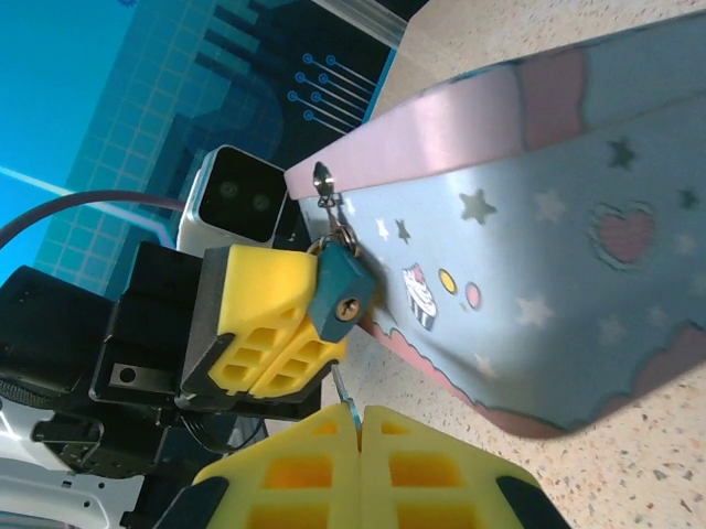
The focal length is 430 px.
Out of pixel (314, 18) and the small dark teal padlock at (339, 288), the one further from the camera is pixel (314, 18).
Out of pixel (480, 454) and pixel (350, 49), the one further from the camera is pixel (350, 49).
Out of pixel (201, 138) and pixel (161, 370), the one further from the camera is pixel (201, 138).
